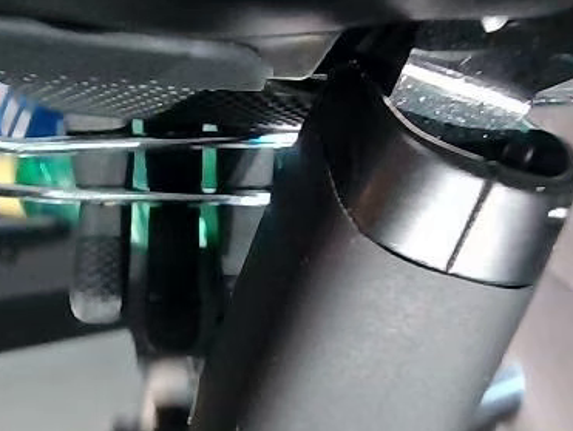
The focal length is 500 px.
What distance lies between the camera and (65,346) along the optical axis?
0.855 metres

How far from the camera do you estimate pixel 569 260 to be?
84.5 cm

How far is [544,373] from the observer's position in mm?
982

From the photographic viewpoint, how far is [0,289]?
2.400 ft

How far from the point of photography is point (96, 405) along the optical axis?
801 millimetres

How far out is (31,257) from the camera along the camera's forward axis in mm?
723
